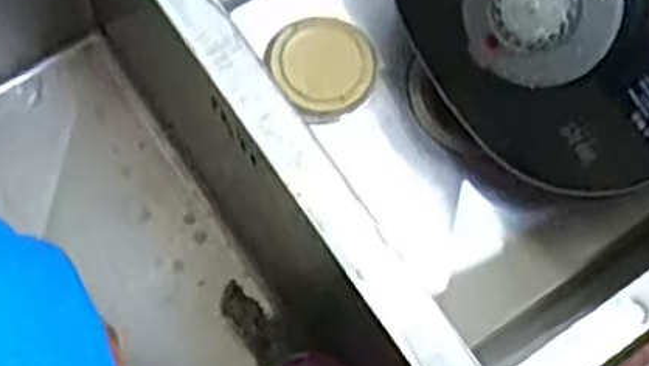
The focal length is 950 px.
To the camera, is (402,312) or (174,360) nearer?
(402,312)

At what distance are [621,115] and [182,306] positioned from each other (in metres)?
0.318

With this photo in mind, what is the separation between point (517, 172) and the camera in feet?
2.159

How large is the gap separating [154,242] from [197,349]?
0.282 feet

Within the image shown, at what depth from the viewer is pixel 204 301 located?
0.661 meters

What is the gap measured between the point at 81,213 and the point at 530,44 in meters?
0.334

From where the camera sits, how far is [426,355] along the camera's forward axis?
464 mm

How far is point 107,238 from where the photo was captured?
677mm

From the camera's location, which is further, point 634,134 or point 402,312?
point 634,134

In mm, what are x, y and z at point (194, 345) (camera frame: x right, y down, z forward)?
(-88, 110, 645)

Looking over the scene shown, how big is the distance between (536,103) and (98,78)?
0.324 m

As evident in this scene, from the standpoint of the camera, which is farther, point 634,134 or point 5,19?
point 5,19

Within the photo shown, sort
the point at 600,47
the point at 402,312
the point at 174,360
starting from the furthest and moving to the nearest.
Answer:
the point at 174,360
the point at 600,47
the point at 402,312

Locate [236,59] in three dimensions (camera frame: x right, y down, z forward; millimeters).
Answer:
(-46, -65, 502)

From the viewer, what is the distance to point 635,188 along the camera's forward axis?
0.616 m

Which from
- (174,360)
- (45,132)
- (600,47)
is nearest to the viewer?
(600,47)

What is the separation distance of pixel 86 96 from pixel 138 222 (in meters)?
0.109

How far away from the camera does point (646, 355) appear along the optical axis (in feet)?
1.530

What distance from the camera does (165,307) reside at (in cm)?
65.8

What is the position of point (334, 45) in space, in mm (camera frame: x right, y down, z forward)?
(7, -100, 694)

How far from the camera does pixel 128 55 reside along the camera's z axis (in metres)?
0.707

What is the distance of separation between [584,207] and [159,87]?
0.314 meters

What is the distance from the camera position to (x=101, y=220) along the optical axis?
2.233ft
